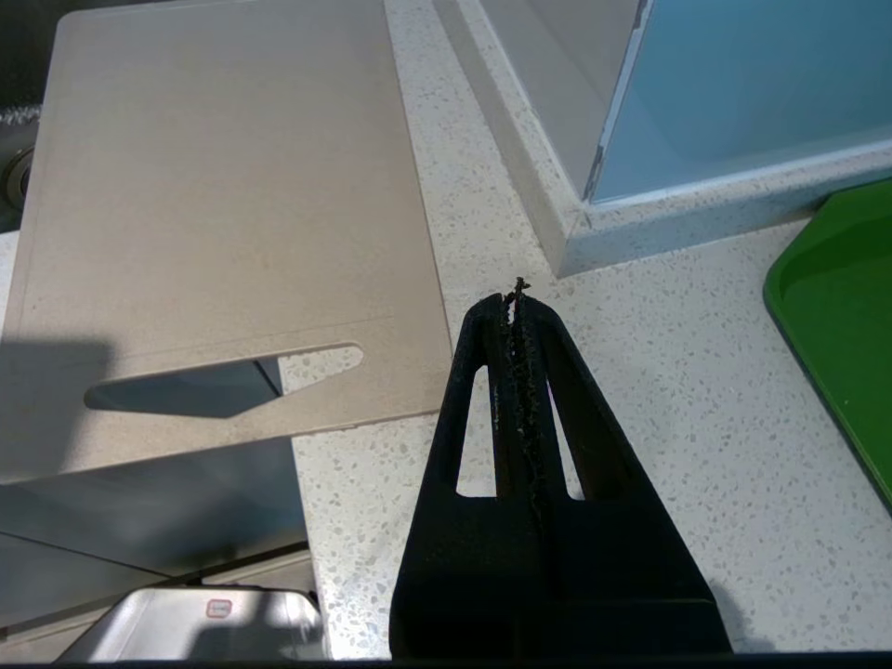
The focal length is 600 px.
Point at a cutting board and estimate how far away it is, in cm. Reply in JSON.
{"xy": [226, 240], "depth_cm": 36.7}
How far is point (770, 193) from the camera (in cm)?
35.7
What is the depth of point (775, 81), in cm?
29.0
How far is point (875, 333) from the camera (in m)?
0.354
